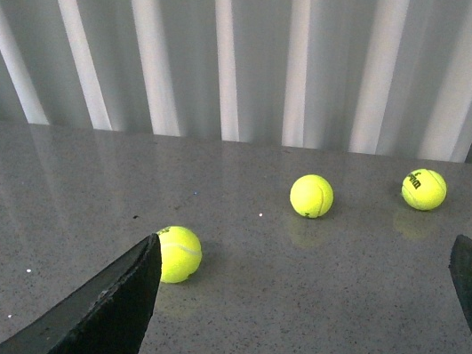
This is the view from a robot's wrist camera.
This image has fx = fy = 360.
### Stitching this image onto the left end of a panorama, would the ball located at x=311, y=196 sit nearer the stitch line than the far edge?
yes

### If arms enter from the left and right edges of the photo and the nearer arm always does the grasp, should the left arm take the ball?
no

